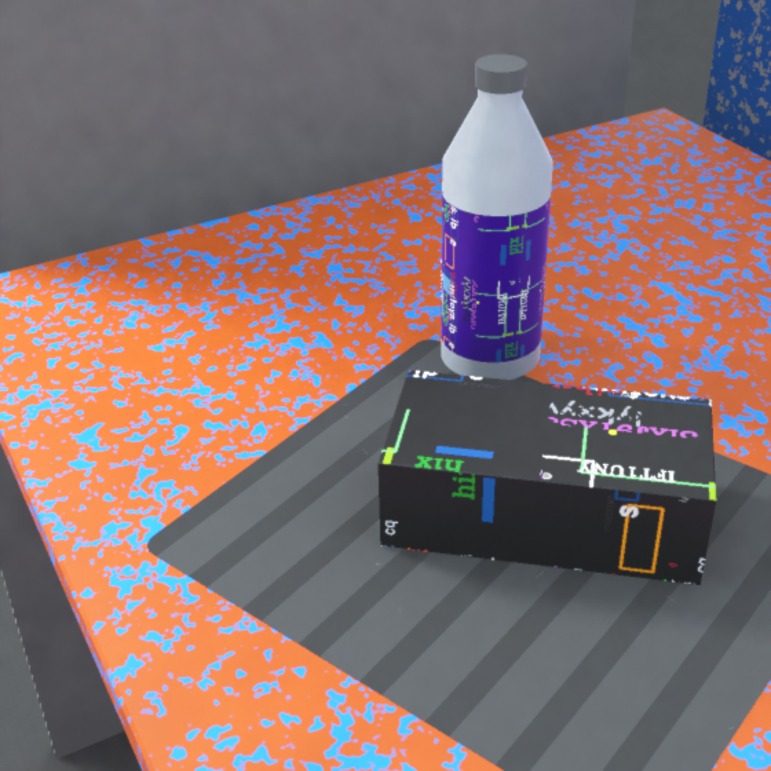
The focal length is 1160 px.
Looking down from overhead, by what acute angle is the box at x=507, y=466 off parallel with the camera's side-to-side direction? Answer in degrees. About 11°
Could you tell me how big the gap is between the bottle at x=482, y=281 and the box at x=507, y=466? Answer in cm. About 8cm
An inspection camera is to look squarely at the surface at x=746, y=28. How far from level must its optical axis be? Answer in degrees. About 0°
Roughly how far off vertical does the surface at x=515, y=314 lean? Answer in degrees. About 0°
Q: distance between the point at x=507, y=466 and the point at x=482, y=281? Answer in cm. About 16cm
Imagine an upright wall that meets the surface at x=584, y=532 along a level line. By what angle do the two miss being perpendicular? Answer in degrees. About 90°
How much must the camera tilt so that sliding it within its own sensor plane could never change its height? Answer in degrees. About 55°
